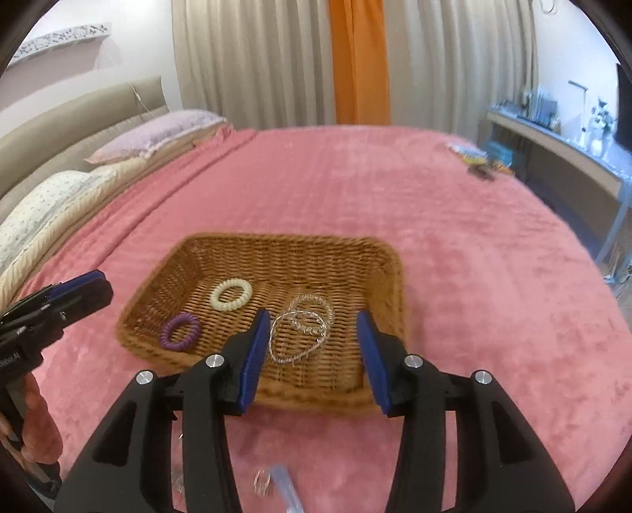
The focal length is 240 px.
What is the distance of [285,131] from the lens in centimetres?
113.9

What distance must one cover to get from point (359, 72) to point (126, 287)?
1.829 m

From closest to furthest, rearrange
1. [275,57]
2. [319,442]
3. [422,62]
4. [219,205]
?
[319,442]
[219,205]
[422,62]
[275,57]

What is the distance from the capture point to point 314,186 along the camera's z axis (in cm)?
53.4

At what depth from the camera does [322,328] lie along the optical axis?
23.6 centimetres

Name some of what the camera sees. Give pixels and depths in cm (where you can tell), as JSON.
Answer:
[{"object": "wicker basket", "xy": [379, 253], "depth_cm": 25.6}, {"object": "purple coil band", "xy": [181, 332]}, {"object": "cream coil band", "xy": [231, 294]}]

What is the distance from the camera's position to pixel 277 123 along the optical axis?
5.677 ft

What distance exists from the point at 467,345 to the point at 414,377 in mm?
200

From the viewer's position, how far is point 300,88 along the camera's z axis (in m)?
1.516

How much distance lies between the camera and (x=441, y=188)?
497mm

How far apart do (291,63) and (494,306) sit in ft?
6.339

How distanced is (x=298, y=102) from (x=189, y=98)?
103.7 centimetres

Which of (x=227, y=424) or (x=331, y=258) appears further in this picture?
(x=331, y=258)

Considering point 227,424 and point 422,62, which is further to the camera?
point 422,62

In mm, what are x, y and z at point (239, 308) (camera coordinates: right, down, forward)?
(-84, 59, 262)

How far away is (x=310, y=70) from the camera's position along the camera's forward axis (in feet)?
4.595

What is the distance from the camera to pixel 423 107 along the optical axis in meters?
1.475

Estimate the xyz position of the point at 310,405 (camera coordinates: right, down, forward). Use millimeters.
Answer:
(-3, 98, 138)
